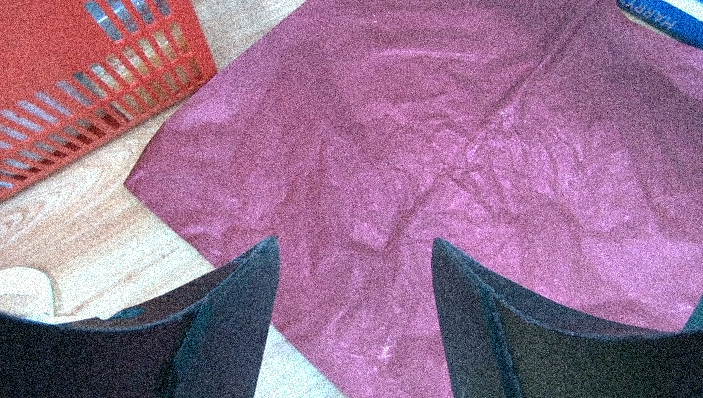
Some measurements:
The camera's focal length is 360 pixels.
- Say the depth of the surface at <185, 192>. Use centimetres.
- About 36.0 cm
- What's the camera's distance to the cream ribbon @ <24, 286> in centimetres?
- About 35.3 cm
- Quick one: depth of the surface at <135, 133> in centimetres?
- About 39.7 cm
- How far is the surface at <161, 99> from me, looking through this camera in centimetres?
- About 37.1 cm
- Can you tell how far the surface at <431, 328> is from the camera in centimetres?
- About 34.3 cm
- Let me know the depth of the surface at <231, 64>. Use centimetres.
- About 38.8 cm
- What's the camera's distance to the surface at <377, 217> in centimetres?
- About 37.4 cm
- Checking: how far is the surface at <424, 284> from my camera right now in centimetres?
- About 35.5 cm
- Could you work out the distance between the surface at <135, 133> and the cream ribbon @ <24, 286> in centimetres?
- About 18.7 cm
